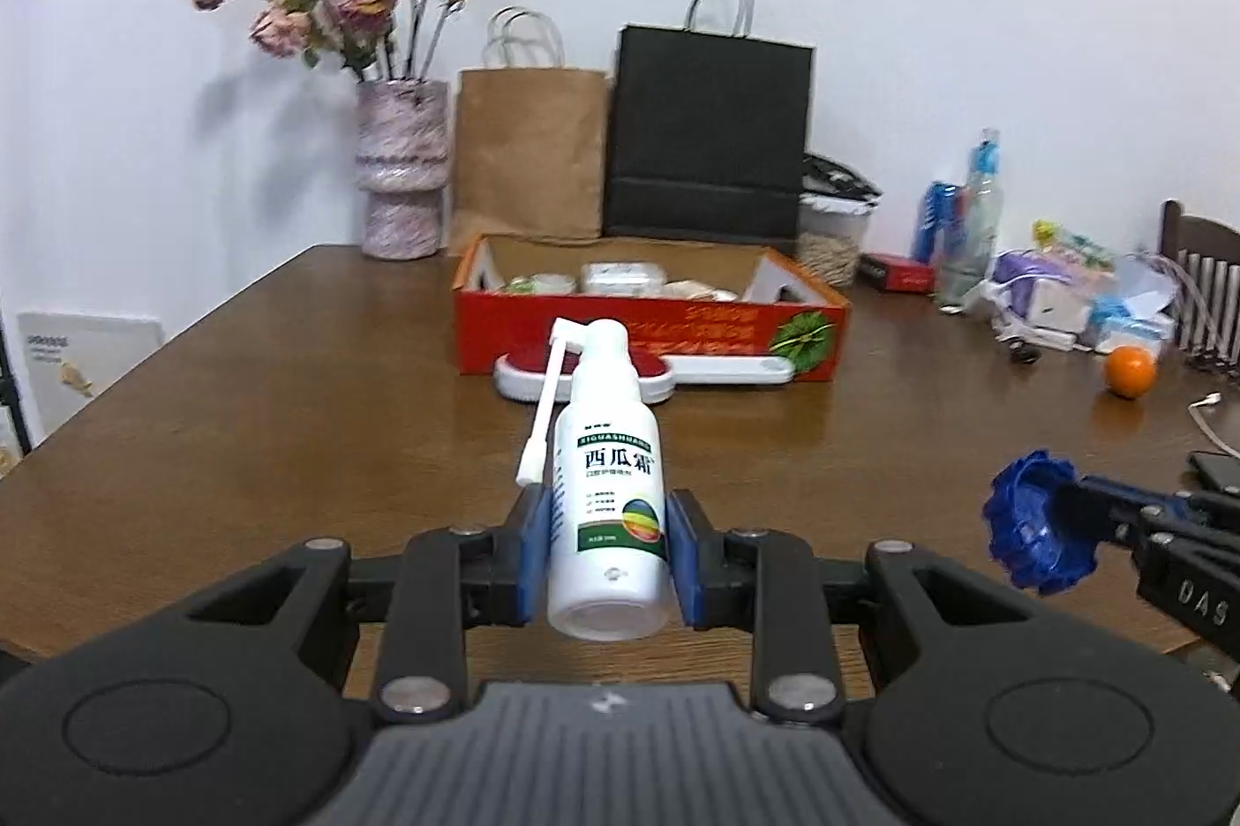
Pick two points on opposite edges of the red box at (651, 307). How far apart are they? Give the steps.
Physical span: about 32.7 cm
Edges: (454, 303), (848, 312)
Apparent span = sqrt((848 - 454)^2 + (312 - 303)^2) = 394 px
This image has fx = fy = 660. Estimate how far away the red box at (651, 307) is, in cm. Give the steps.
Depth = focal length * physical span / apparent span = 660 * 32.7 / 394 = 54.8 cm
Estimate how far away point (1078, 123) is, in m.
0.901
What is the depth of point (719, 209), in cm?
84.0
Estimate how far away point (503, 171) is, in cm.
86.4
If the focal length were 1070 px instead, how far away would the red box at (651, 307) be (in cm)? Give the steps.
Depth = focal length * physical span / apparent span = 1070 * 32.7 / 394 = 88.8 cm
